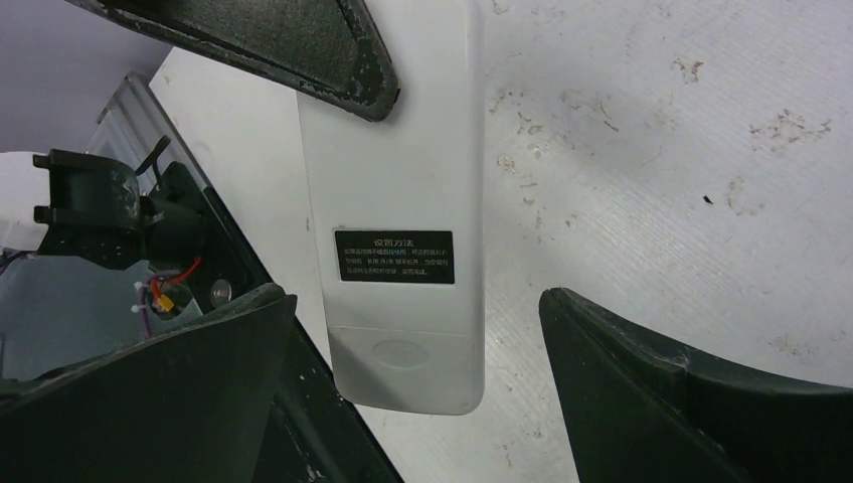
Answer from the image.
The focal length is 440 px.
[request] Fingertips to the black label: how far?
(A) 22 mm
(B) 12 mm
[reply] A
